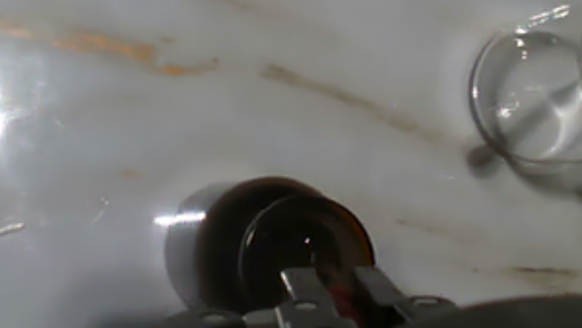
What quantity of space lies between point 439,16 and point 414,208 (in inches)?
3.40

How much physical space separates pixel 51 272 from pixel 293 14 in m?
0.149

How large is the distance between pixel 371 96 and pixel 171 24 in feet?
0.306

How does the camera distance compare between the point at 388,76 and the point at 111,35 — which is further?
the point at 388,76

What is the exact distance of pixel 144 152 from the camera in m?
0.360

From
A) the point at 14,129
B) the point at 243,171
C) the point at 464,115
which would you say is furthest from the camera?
the point at 464,115

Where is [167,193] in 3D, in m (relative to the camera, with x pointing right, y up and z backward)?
(-0.051, -0.012, -0.362)

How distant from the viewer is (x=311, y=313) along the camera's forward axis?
0.464ft

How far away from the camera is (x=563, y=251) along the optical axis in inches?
16.22

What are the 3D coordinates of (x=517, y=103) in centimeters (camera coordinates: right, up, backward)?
(10.0, 2.7, -40.8)

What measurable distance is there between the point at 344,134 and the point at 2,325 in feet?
0.532

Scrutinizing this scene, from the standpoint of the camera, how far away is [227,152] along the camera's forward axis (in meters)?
0.370

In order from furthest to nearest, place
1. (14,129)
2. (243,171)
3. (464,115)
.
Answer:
(464,115) > (243,171) > (14,129)

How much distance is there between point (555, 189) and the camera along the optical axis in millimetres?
412

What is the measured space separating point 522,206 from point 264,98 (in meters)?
0.126

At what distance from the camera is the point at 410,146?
1.290 ft

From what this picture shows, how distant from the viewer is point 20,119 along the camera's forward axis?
1.134ft

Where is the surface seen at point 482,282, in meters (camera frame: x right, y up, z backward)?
(0.082, -0.051, -0.400)

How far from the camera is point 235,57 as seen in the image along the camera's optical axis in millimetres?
372

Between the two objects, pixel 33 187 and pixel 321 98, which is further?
pixel 321 98

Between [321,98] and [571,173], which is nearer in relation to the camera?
[321,98]

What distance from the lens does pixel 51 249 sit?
348 millimetres

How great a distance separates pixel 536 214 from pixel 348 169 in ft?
0.292
